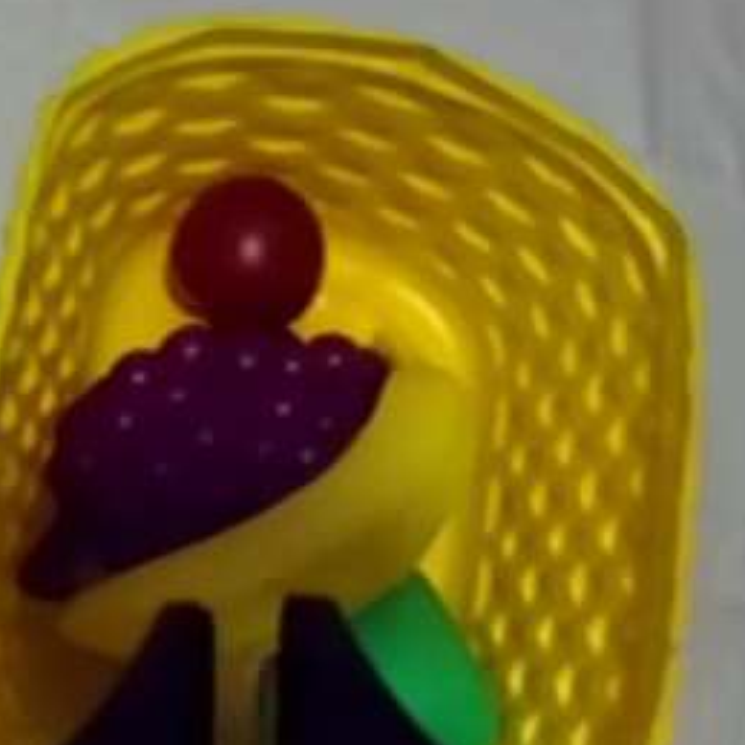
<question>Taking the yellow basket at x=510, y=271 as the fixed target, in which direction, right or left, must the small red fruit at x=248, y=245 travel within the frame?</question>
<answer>right</answer>
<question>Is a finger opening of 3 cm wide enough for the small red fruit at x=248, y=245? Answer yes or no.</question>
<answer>no</answer>
